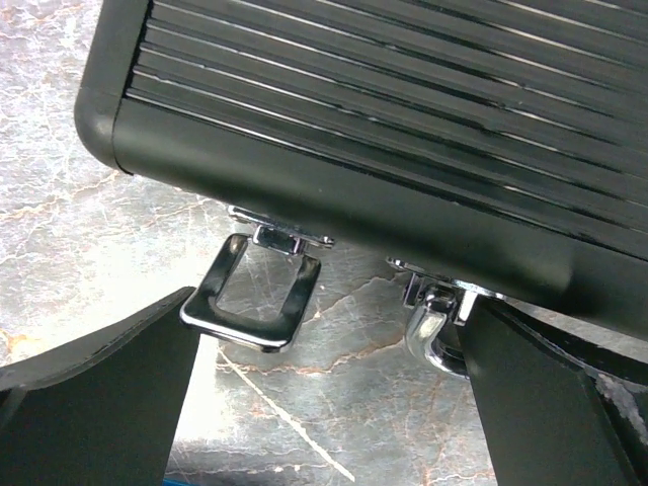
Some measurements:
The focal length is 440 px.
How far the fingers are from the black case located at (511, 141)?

The black case located at (511, 141) is 8.2 centimetres away.

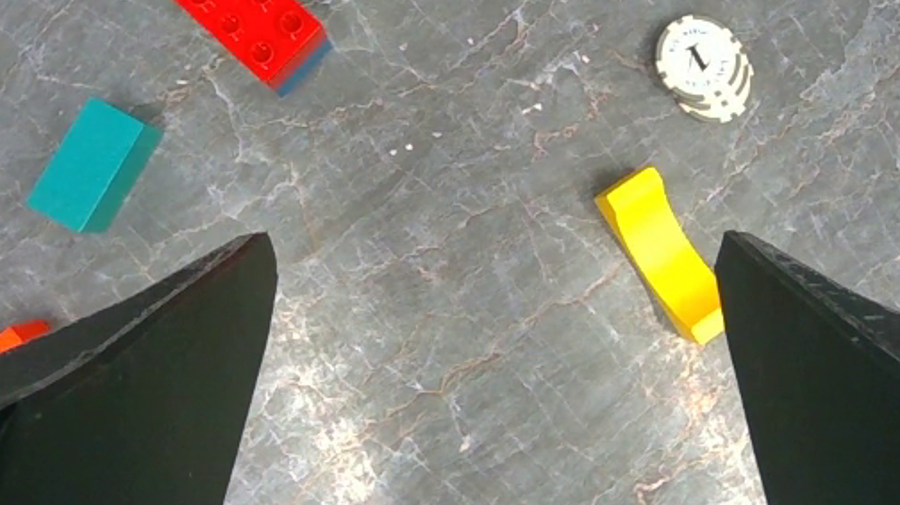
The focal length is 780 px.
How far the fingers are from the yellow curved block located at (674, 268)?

The yellow curved block located at (674, 268) is 21.0 centimetres away.

